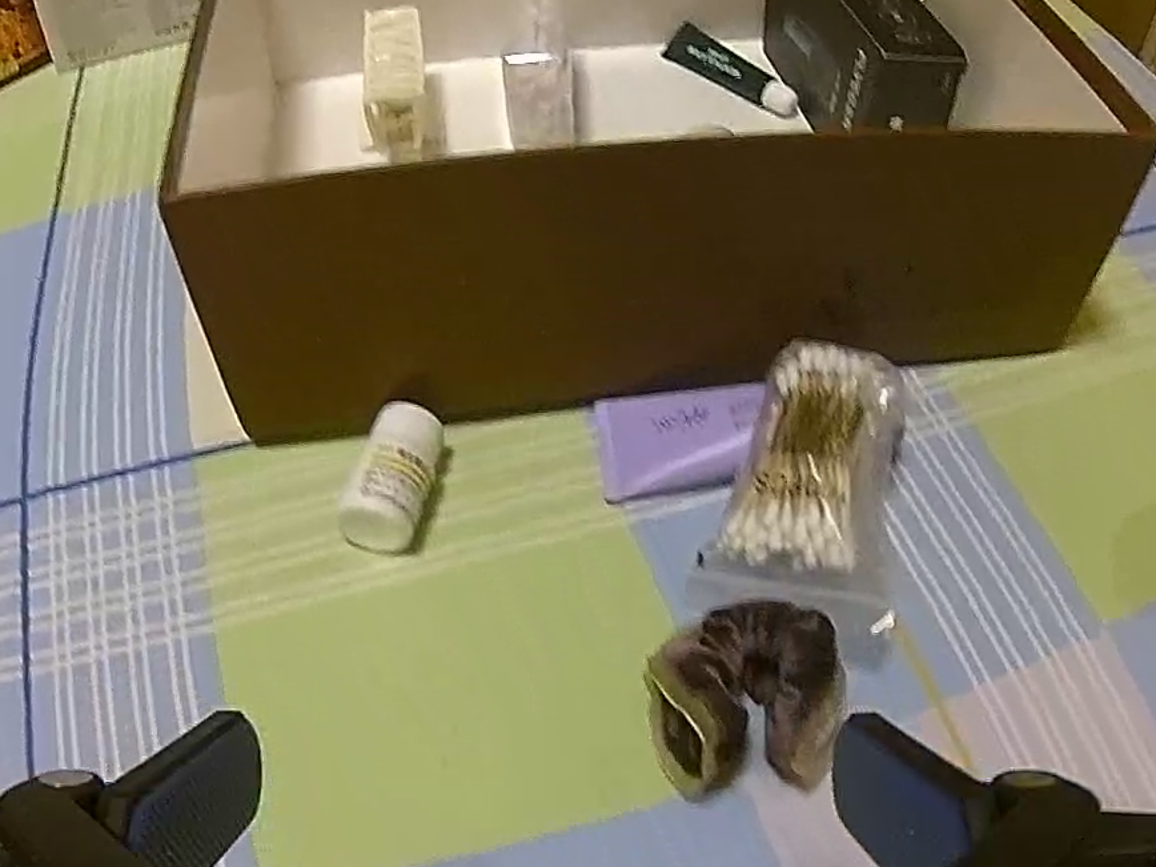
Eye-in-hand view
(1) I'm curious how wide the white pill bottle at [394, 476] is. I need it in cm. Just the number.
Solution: 3.0
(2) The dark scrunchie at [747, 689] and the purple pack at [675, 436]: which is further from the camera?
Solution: purple pack
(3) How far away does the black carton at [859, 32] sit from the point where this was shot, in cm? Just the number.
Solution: 38.9
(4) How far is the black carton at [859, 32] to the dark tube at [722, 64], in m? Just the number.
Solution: 0.104
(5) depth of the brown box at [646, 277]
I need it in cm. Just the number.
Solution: 32.1
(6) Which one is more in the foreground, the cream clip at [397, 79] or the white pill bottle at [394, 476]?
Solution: white pill bottle
